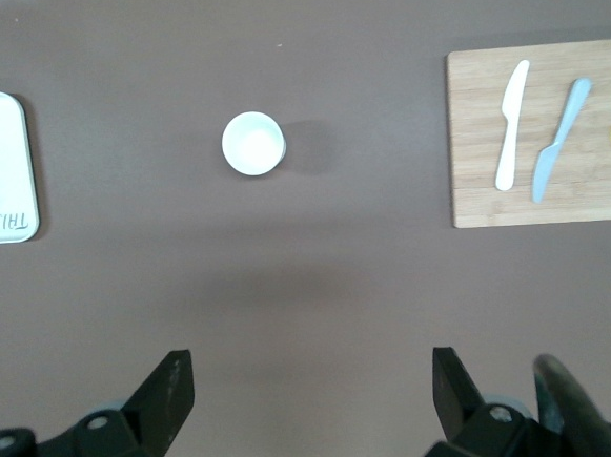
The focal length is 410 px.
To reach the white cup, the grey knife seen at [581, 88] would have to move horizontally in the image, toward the left.
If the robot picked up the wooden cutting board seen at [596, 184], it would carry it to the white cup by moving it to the left in the frame.
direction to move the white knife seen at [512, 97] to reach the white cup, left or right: left
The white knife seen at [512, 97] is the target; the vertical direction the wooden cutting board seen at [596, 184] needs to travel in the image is up.
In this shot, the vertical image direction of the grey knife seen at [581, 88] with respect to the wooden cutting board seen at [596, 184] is up.
